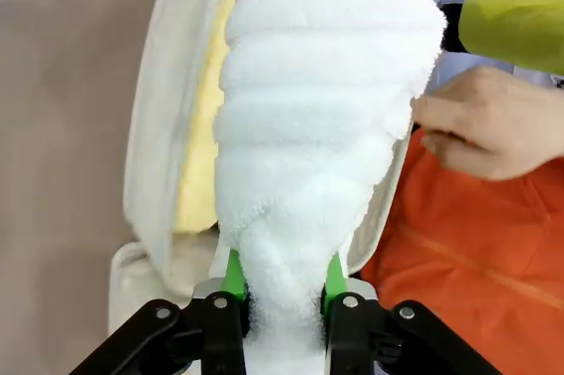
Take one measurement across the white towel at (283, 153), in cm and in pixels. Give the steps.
True size: about 5.7 cm
Edges: (218, 140), (384, 173)
Size in pixels = sqrt((384 - 218)^2 + (173 - 140)^2) = 169 px
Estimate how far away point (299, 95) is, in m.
0.108
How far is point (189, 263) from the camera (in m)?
0.272
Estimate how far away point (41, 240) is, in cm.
28.6
